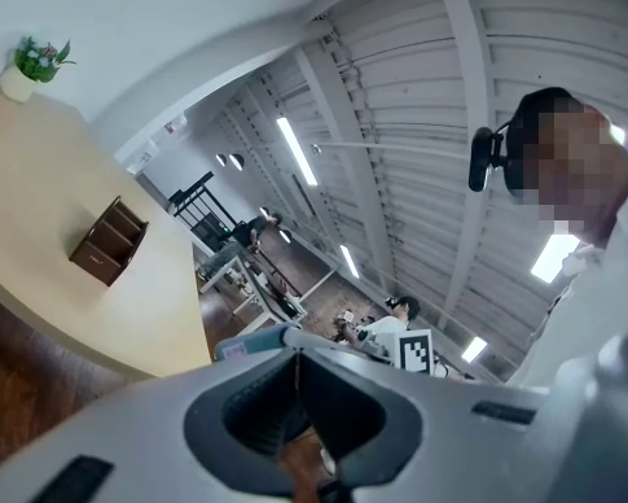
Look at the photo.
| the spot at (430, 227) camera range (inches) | 97.3 |
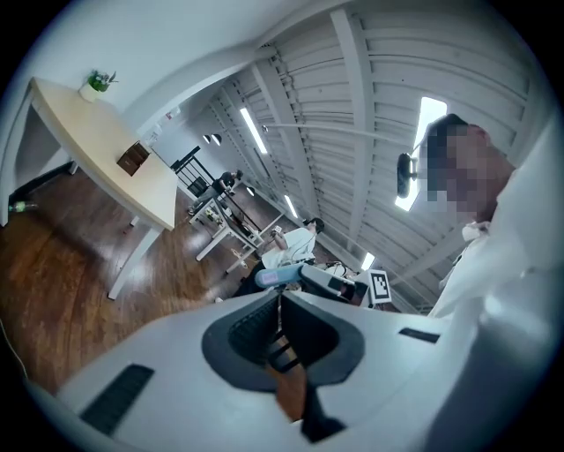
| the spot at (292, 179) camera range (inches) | 159.9 |
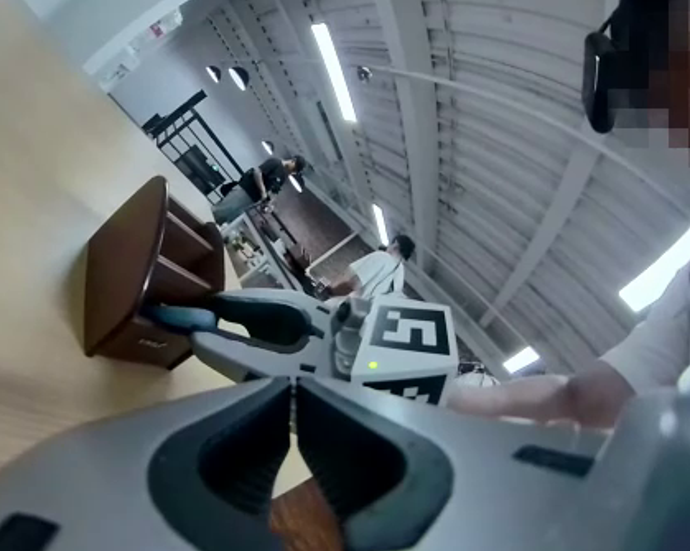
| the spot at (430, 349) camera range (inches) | 6.4 |
